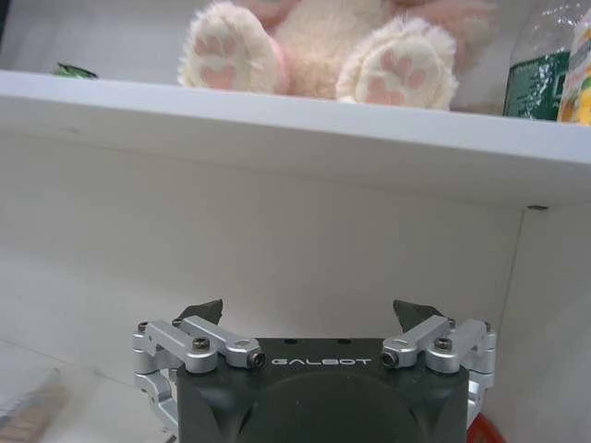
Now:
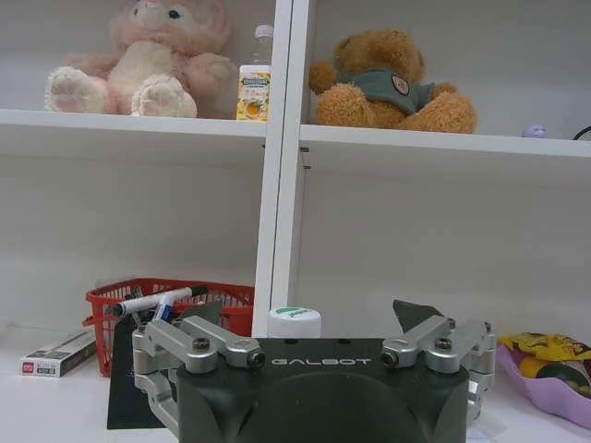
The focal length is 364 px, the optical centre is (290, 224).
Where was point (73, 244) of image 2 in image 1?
[180, 279]
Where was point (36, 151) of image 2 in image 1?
[147, 149]
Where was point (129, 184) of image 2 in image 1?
[266, 205]
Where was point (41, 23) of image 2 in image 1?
out of view
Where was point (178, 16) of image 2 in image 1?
out of view
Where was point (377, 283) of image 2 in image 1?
out of view
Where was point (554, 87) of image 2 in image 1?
out of view
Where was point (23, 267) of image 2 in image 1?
[115, 300]
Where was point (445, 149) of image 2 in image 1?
out of view
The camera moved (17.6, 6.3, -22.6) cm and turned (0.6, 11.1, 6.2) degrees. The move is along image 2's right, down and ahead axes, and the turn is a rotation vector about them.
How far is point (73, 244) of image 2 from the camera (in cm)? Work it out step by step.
Match in image 1: (180, 279)
Lens distortion: small
Corrected for the turn = (180, 279) rotated by (-0.6, -11.1, -6.2) degrees = (105, 304)
Parallax in y = 304 - 244 = 60 px
Pixels from centre = 304 - 224 = 80 px
Depth = (focal length * move down - pixels from centre * move ahead) / parallax = (364 * 6.3 - 80 * (-22.6)) / 60 = (2293.2 - (-1808)) / 60 = 4101.2 / 60 = 68.4 cm
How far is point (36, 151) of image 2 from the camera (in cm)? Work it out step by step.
Match in image 1: (147, 149)
Lens distortion: small
Corrected for the turn = (147, 149) rotated by (-0.6, -11.1, -6.2) degrees = (50, 167)
Parallax in y = 167 - 151 = 16 px
Pixels from centre = 167 - 224 = -57 px
Depth = (focal length * move down - pixels from centre * move ahead) / parallax = (364 * 6.3 - (-57) * (-22.6)) / 16 = (2293.2 - 1288.2) / 16 = 1005 / 16 = 62.8 cm
